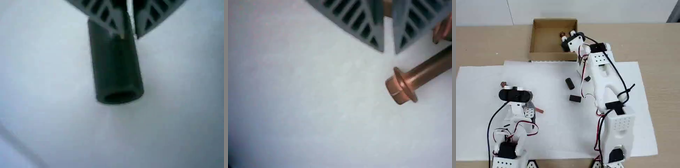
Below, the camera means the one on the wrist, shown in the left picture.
### Could you estimate how far pixel [108, 111] is from the camera?
A) 0.122 m B) 0.181 m
B

### So how far away from us is pixel [53, 134] in this picture?
A) 0.039 m B) 0.186 m C) 0.085 m
B

### How far does the camera sit from pixel [24, 129]?
A) 0.182 m B) 0.023 m C) 0.091 m D) 0.046 m
A

